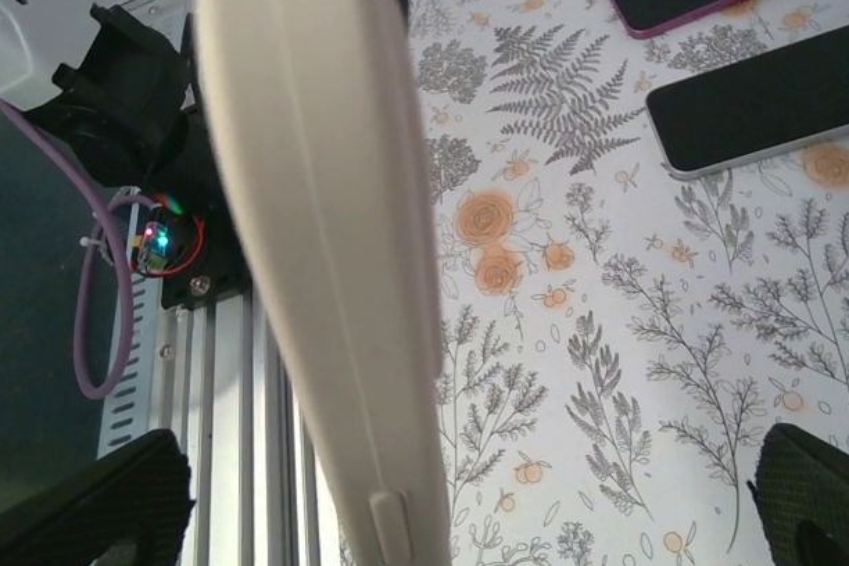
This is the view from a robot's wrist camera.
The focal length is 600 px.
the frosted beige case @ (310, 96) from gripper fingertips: 7.5 centimetres
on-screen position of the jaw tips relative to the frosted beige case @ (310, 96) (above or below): below
